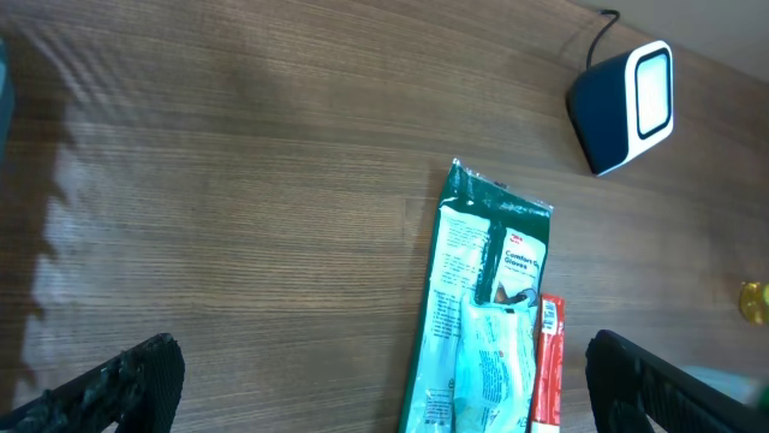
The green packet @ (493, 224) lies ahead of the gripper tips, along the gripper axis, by 10.2 inches.
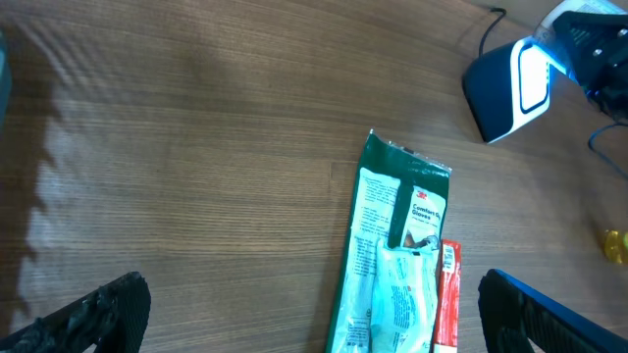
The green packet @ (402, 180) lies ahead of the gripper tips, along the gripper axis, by 10.3 inches.
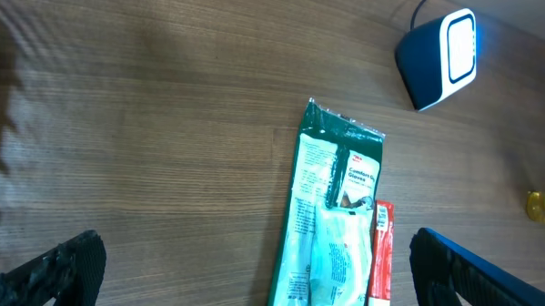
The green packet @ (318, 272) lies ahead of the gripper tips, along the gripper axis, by 6.0 inches.
